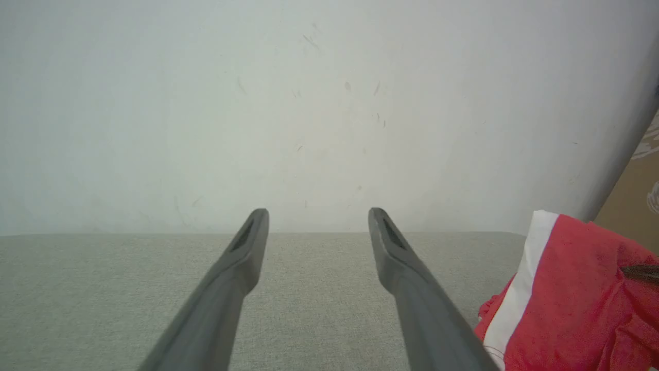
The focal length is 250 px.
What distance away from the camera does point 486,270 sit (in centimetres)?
39.0

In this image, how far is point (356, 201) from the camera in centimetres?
61.1

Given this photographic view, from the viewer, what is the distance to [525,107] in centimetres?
61.7

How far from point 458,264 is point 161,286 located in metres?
0.406

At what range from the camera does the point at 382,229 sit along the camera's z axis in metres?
0.091

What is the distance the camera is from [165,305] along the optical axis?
24.9cm

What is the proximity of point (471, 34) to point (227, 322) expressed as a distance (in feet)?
2.173

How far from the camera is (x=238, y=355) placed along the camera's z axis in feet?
0.684

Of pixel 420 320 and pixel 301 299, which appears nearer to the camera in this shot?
pixel 420 320

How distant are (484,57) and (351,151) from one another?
0.355 meters

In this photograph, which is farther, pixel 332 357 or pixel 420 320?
pixel 332 357

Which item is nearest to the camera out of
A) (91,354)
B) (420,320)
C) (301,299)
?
(420,320)

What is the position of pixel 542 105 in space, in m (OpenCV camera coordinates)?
(0.551, -0.233, 0.628)

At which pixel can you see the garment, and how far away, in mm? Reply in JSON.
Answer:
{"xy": [566, 299], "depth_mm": 198}

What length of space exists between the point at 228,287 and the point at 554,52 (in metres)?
0.843

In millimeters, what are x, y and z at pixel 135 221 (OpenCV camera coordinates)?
(-398, 52, 513)

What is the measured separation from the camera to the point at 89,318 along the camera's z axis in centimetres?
22.3

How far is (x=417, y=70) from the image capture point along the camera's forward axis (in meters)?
0.516
